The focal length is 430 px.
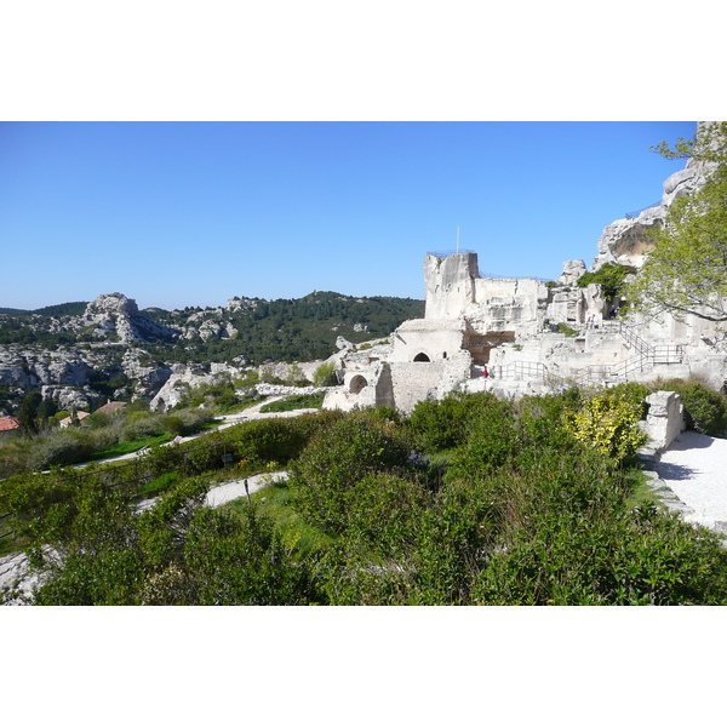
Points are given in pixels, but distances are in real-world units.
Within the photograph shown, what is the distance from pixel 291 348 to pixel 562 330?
47.3 metres

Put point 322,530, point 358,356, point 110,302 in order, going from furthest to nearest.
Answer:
1. point 110,302
2. point 358,356
3. point 322,530

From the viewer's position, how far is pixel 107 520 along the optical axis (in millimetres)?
5215

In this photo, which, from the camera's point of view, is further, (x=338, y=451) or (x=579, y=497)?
(x=338, y=451)

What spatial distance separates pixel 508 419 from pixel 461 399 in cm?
332

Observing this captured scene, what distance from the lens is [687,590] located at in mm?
2975

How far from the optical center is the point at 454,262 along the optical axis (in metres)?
35.1

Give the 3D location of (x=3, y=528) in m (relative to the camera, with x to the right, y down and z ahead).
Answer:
(-6.50, 2.98, 7.72)

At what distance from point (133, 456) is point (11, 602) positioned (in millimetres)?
10719

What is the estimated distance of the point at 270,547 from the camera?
4195mm

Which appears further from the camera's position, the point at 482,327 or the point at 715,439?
the point at 482,327

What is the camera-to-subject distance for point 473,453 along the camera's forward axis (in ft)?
21.0

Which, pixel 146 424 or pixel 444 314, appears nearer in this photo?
pixel 146 424

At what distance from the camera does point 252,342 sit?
71125 mm

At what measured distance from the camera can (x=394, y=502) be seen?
15.7ft

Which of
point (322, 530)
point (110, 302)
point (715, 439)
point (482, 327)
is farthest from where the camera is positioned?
point (110, 302)

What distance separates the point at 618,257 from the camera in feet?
102

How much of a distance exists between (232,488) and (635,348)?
14.4 meters

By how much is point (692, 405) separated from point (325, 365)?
1060 inches

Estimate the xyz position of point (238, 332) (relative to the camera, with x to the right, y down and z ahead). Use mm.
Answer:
(-22532, -5551, 76938)

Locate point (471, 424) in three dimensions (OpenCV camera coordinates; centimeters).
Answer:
(224, 127, 886)

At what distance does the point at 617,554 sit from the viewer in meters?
3.05

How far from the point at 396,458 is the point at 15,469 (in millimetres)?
13139
